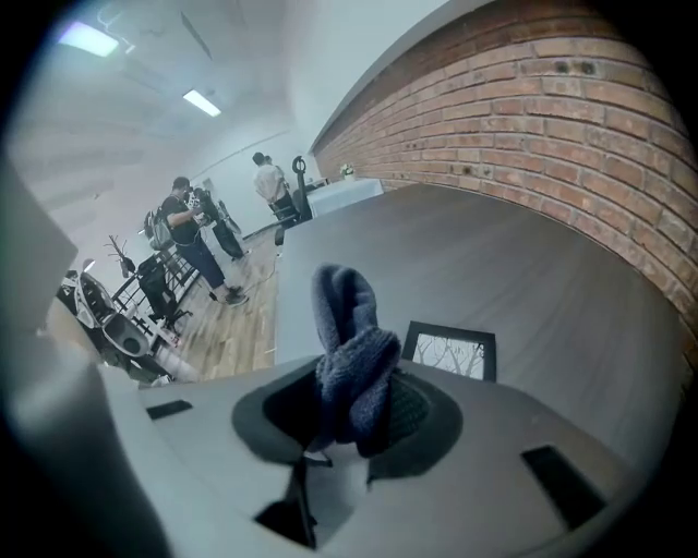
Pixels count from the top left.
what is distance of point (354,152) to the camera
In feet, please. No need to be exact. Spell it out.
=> five feet
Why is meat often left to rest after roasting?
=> Resting helps the meat keep its juices when it is cut.
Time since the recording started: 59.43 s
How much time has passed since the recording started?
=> 59.43 seconds have passed since the recording started.
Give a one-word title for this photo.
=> Workspace
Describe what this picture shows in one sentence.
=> A fisheye view from a gripper shows a bunched dark blue cloth above a grey table with a framed picture on it, beside a brick wall, with people standing in the room behind.
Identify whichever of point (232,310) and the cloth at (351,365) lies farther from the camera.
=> point (232,310)
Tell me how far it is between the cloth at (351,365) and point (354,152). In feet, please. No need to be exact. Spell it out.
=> six feet
